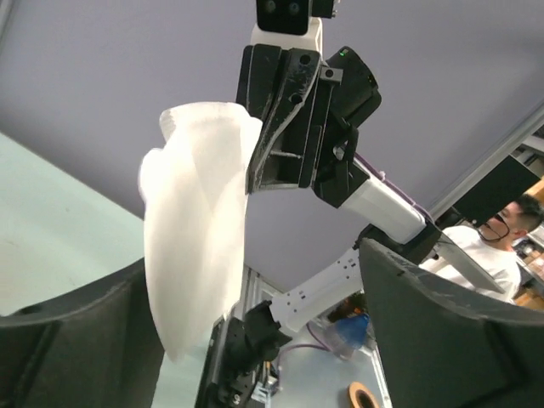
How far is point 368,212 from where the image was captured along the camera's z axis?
1.463 ft

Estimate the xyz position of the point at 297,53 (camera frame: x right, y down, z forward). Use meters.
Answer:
(0.016, -0.108, 0.235)

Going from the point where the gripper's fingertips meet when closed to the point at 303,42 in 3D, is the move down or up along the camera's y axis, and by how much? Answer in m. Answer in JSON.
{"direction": "up", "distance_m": 0.140}

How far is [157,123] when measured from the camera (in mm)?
774

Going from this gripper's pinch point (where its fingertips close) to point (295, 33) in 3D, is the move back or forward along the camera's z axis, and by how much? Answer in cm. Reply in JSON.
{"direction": "forward", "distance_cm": 9.9}

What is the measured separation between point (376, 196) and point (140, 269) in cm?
37.1

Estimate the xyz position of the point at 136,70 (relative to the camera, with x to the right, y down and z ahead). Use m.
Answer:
(-0.304, -0.299, 0.723)

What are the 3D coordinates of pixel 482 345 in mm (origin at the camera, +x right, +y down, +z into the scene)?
(40, 27, 63)

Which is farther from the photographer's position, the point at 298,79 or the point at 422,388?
the point at 298,79

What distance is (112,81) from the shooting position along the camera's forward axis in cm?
73.3

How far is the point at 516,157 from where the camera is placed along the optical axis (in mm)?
948

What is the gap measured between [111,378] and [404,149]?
2.664 feet

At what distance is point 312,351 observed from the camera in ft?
2.786

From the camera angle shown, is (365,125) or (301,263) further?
(301,263)

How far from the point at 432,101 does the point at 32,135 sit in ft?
3.080

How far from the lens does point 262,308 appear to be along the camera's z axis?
2.013 feet

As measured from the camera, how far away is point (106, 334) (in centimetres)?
8.2

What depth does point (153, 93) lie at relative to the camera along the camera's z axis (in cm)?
74.4

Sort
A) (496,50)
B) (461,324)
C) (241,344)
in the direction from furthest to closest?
(496,50) > (241,344) > (461,324)

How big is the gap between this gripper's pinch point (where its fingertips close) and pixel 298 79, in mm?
136

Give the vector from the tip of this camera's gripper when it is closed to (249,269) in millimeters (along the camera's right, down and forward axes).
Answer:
(-70, 162, 793)

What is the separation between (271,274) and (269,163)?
75.4cm

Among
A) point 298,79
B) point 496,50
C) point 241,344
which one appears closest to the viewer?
point 298,79

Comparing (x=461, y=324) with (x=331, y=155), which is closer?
(x=461, y=324)

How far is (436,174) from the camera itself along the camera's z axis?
822 mm

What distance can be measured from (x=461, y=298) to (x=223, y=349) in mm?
643

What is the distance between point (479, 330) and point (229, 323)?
705 millimetres
